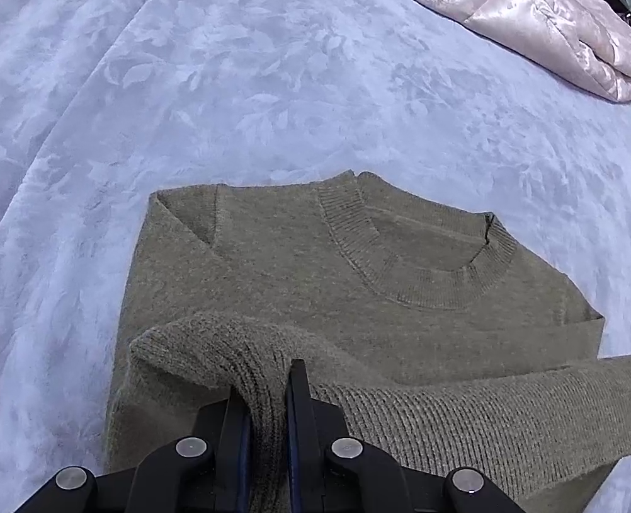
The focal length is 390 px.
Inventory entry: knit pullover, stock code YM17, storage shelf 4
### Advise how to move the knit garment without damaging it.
Lift gently, without stretching the knit

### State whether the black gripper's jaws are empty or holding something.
Holding fabric

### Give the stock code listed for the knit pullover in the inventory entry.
The stock code for the knit pullover is YM17.

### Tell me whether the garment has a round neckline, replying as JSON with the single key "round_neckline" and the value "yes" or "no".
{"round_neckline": "yes"}

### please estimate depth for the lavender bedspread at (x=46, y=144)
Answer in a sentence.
The depth is 0.235 metres.

